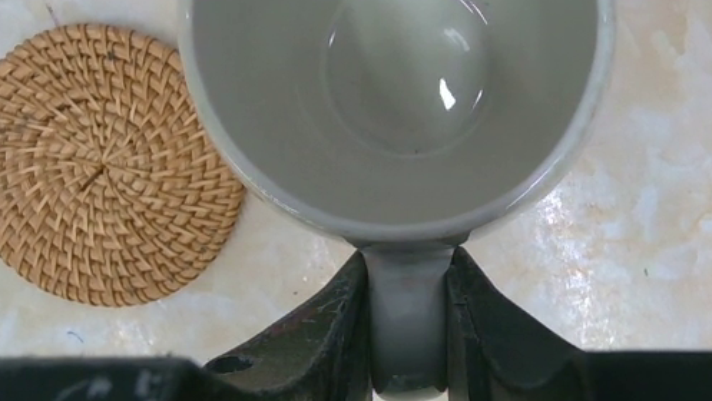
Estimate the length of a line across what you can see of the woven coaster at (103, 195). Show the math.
Actual size ≈ 9.9 cm
Edges: (28, 39), (154, 298)
Size in pixels = sqrt((154 - 28)^2 + (298 - 39)^2) = 288 px
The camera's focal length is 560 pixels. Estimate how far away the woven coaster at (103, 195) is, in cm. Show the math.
Distance from the camera = focal length * actual size / size in pixels = 560 * 9.9 / 288 = 19.2 cm
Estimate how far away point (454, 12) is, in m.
0.160
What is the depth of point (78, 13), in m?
0.195
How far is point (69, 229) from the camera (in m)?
0.196
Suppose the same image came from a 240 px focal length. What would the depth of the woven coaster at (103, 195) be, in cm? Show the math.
Distance from the camera = focal length * actual size / size in pixels = 240 * 9.9 / 288 = 8.2 cm
